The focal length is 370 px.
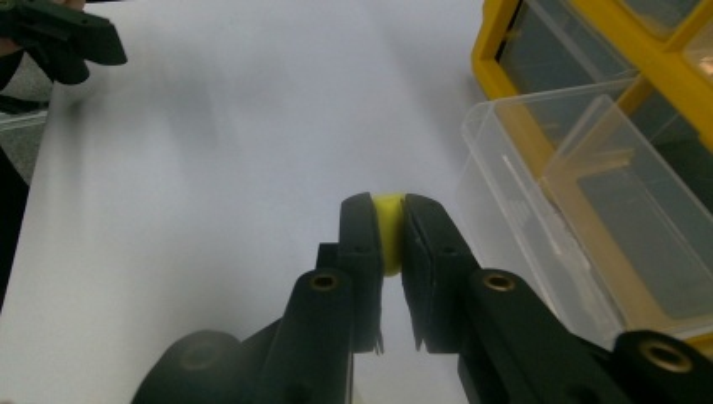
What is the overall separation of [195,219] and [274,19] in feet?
0.776

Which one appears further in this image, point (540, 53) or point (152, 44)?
point (152, 44)

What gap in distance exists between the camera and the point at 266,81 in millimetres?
326

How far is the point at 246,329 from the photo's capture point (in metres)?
0.217

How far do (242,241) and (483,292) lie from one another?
204 millimetres

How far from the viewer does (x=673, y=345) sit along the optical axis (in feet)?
0.186

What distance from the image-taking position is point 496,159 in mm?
165

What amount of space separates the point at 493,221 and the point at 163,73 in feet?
0.999

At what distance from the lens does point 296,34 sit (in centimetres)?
36.2

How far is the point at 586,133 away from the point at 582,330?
12.3 centimetres

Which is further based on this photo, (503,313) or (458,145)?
(458,145)

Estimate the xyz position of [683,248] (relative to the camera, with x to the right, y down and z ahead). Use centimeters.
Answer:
(16.8, 2.3, 18.5)

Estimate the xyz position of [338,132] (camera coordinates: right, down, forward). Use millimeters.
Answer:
(-13, -57, 298)

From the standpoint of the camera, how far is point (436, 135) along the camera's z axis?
0.982 ft

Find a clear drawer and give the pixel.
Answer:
(580, 194)

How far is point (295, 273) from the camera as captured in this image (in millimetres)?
235

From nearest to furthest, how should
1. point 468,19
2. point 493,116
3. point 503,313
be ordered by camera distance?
point 503,313
point 493,116
point 468,19

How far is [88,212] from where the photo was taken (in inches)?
9.90
